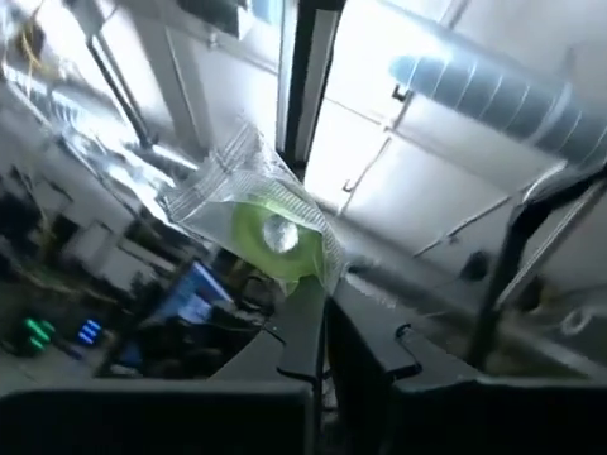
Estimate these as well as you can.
**Question:** camera to point (402, 240) distance pls
[metres] Leave out the unit.
**Answer:** 3.88

**Question:** Estimate the camera's range to point (22, 123). [metres] Leave out the unit.
**Answer:** 4.61

**Question:** Can you tell how far point (597, 42) is from the camera? [metres] Leave out the unit.
**Answer:** 1.81

**Question:** distance from camera to point (385, 95)? [metres] Leave out the unit.
**Answer:** 2.50

**Question:** What's the range from the camera to point (409, 210)? [metres] Leave out the unit.
**Answer:** 3.42

**Question:** Please report the distance between the lens and point (366, 175). [metres] Leave out the unit.
**Answer:** 3.23

